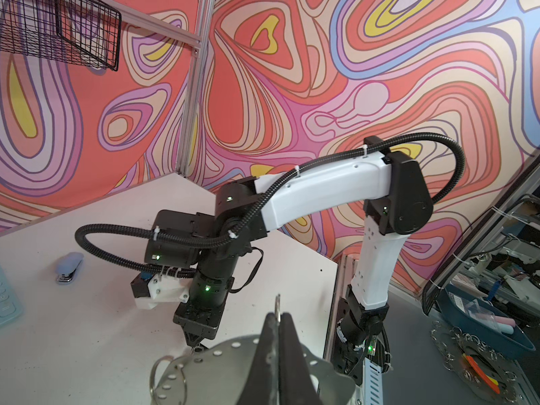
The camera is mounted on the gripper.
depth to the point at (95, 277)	485 millimetres
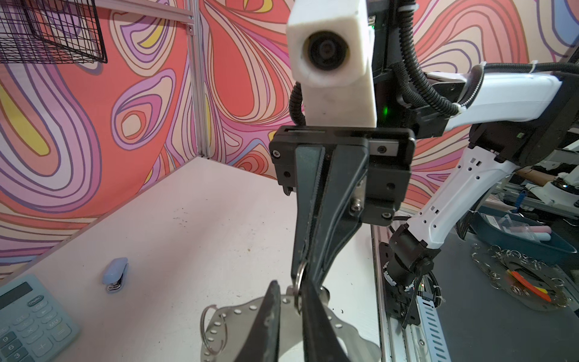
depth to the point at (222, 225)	573 millimetres
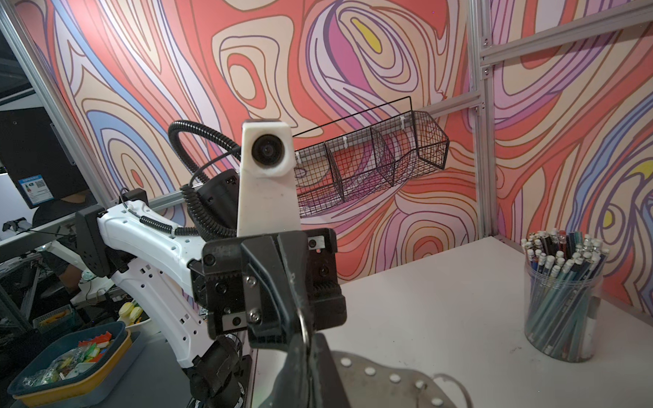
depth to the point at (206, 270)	161 millimetres
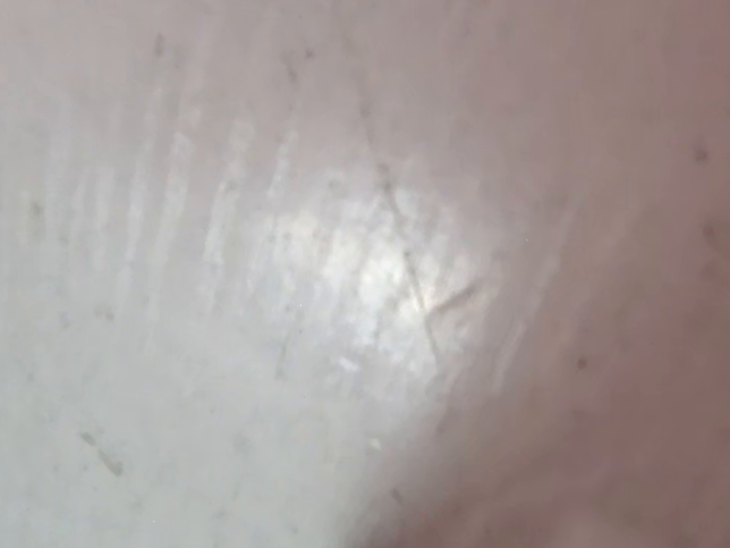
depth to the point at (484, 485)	85 millimetres
